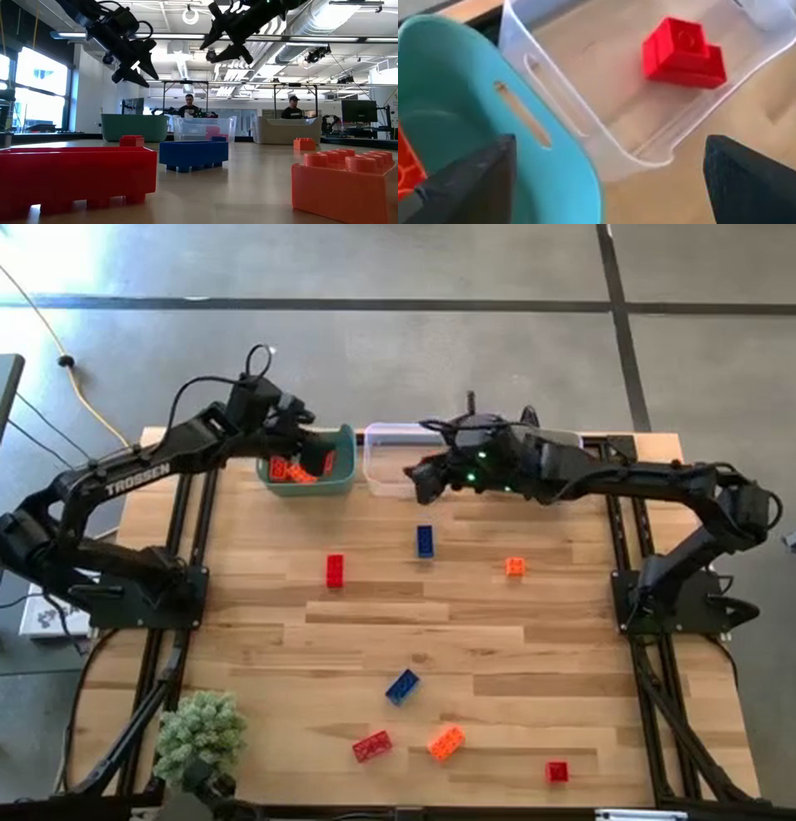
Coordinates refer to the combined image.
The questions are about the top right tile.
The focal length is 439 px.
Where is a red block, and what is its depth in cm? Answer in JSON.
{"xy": [685, 54], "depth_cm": 31.6}
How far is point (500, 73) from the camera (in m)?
0.233
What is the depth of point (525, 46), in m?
0.249
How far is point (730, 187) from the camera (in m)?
0.092
